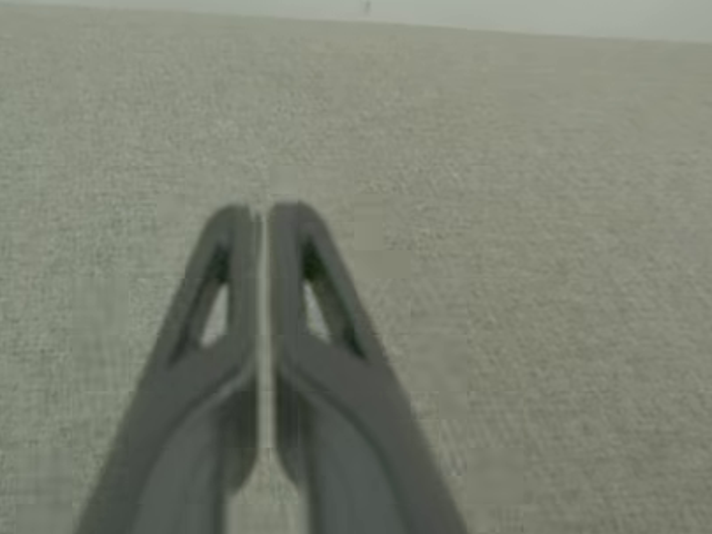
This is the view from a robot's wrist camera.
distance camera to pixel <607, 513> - 209 mm
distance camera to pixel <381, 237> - 259 mm
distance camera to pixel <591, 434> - 223 mm
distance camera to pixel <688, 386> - 239 mm
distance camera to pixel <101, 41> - 327 mm
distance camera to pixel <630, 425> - 227 mm
